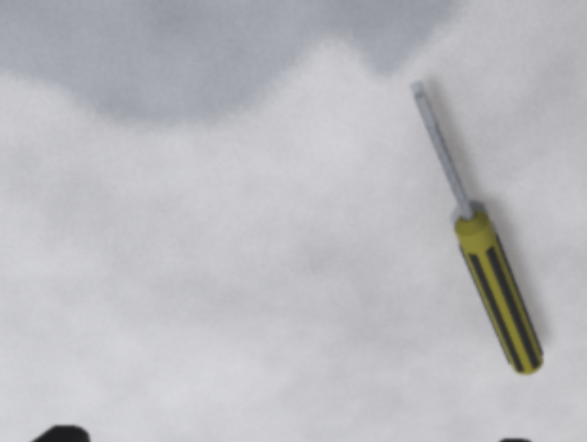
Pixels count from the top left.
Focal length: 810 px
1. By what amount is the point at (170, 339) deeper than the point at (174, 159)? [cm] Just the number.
3.6
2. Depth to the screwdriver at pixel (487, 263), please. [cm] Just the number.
23.6
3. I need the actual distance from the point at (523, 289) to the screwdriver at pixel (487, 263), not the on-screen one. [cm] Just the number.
3.0
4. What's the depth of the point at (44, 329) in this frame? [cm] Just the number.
25.2
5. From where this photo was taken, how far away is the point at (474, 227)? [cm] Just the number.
22.9
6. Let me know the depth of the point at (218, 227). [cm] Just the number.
23.5
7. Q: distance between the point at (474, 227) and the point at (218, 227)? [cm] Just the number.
7.4
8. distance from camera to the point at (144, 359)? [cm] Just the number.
26.2
